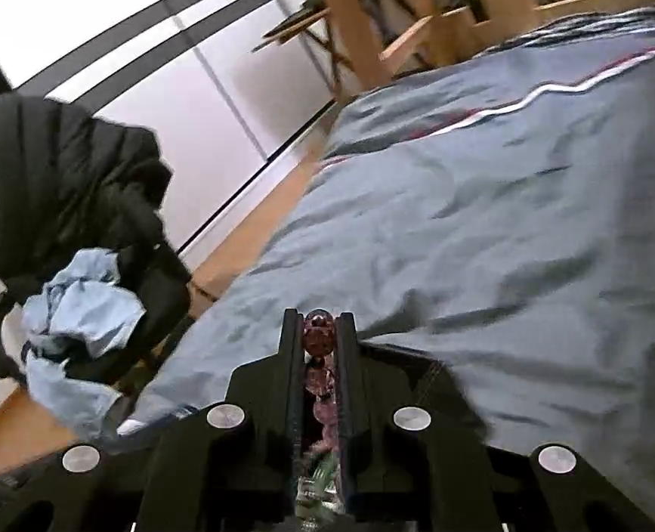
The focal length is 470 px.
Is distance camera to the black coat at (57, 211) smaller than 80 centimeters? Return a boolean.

False

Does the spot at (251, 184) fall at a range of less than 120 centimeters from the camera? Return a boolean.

False

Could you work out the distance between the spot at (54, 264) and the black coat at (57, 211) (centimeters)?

15.9 centimeters.

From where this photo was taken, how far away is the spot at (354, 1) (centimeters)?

63.0 centimeters.

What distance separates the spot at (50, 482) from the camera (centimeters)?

6.0 centimeters.

